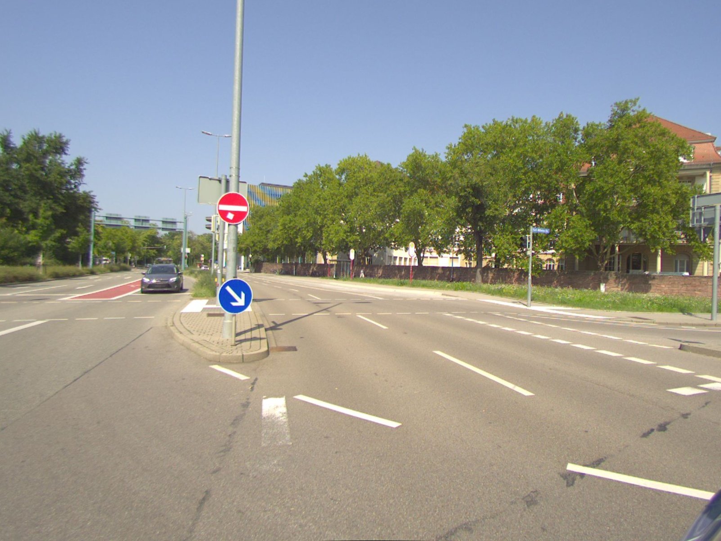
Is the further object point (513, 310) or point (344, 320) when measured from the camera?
point (513, 310)

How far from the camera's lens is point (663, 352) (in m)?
7.92

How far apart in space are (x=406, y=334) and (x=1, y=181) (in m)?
69.3

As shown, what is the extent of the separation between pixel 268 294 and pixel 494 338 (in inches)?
556

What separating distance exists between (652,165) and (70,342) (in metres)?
46.4

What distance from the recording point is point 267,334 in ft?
31.8

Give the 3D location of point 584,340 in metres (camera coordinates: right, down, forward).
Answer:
(4.76, 1.43, 9.32)

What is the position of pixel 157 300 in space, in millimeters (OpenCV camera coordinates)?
(-8107, 1147, 18215)

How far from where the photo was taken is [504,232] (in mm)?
53593

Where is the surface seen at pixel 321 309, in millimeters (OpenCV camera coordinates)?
(-1278, 1272, 15028)

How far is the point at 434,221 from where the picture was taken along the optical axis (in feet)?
167

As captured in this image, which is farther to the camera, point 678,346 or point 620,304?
point 620,304

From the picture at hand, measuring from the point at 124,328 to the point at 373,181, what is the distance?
2205 inches

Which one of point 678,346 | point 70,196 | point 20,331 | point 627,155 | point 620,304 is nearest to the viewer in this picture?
point 678,346

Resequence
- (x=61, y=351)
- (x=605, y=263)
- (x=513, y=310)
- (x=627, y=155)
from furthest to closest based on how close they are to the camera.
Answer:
1. (x=605, y=263)
2. (x=627, y=155)
3. (x=513, y=310)
4. (x=61, y=351)

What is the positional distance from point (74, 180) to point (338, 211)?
136 ft

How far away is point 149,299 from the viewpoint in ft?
61.4

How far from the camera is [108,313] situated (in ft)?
44.9

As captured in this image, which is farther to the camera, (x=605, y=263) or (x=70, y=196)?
(x=70, y=196)

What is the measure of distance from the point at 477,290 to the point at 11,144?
2640 inches

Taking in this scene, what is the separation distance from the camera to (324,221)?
64.8 metres

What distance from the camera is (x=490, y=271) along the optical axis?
52.8 meters

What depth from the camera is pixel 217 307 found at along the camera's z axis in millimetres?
7994
